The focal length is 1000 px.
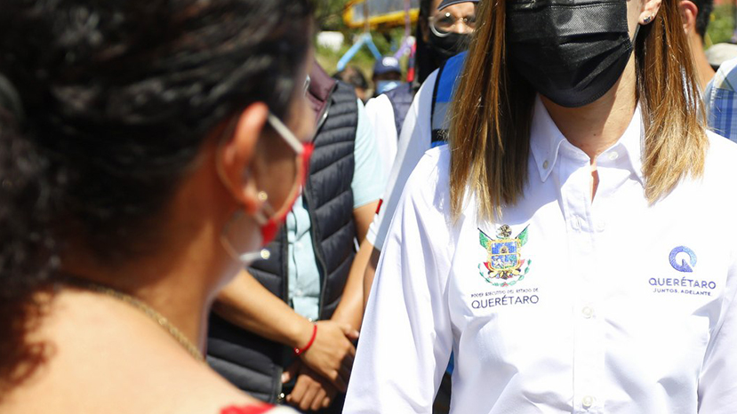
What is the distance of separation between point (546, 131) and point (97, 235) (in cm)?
126

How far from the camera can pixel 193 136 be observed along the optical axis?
1084 millimetres

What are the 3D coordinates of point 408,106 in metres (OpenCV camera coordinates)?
(0.17, -0.42, 4.12)

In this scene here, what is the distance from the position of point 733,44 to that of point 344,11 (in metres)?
19.6

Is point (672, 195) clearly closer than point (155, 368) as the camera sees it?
No

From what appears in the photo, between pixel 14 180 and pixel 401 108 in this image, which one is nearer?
pixel 14 180

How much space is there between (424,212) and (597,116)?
1.52 ft

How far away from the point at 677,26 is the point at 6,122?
1.66 metres

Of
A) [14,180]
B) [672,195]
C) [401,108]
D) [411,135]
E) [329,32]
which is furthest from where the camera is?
[329,32]

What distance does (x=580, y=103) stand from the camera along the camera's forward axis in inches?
85.4

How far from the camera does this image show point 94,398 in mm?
1057

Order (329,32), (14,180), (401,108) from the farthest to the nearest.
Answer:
(329,32), (401,108), (14,180)

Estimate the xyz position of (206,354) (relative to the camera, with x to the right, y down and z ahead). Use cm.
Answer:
(-53, 48, 329)

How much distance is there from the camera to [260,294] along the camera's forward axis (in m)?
3.16

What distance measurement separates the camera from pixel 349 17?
85.1 feet

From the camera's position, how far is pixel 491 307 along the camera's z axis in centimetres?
197

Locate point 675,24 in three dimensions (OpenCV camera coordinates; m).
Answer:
(0.71, -0.42, 2.26)

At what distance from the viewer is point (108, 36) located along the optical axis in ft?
3.38

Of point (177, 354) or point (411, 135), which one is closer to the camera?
point (177, 354)

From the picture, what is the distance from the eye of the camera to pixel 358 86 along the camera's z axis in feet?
45.4

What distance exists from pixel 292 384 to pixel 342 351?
0.74 feet

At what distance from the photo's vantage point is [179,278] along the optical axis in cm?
118

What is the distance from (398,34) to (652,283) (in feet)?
96.6
